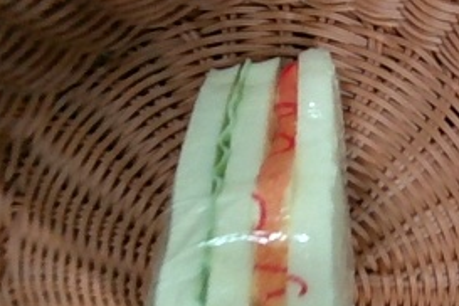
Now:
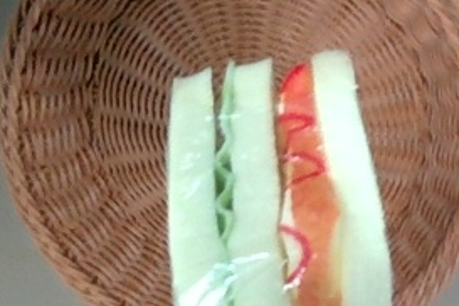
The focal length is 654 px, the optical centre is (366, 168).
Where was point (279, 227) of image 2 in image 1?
moved
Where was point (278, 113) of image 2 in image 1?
moved
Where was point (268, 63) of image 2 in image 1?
moved
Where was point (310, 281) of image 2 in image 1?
moved
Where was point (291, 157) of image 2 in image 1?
moved
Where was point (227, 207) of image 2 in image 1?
moved
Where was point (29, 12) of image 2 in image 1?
out of view
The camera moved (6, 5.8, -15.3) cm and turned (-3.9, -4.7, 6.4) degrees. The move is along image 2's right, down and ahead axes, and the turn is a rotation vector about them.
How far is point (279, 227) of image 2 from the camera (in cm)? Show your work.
Same point in image 1: it moved, so can't triangulate
Depth by eye ≈ 13.3 cm
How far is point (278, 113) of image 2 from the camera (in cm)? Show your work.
Same point in image 1: it moved, so can't triangulate
Depth by eye ≈ 14.7 cm
